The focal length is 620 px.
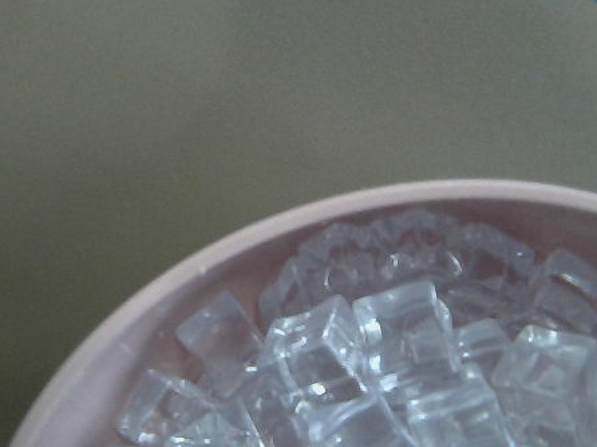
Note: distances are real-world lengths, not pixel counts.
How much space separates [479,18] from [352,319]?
4.38 inches

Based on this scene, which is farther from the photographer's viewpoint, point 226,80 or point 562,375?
point 226,80

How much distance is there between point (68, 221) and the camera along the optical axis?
0.210 meters

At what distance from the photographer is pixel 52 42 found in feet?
0.653

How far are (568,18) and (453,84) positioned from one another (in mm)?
43

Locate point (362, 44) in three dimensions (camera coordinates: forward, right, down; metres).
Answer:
(0.206, 0.021, -0.059)

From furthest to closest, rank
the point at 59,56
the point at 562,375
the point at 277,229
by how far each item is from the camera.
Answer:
1. the point at 59,56
2. the point at 562,375
3. the point at 277,229

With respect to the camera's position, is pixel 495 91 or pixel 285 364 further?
pixel 495 91

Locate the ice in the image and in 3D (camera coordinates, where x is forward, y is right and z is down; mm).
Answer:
(415, 368), at (167, 31, 39)

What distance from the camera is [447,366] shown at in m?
0.166

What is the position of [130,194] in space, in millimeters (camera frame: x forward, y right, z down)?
(210, -58, -10)

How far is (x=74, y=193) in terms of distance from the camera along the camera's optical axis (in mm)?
208

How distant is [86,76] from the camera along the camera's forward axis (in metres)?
0.202

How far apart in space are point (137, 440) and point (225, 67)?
120 mm

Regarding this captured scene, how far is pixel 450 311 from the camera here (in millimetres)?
172

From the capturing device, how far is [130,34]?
0.200 m

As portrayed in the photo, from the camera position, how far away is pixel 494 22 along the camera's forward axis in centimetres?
20.7

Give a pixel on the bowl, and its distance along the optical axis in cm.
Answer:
(106, 353), 12.5 cm

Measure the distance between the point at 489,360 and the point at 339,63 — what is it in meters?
0.104
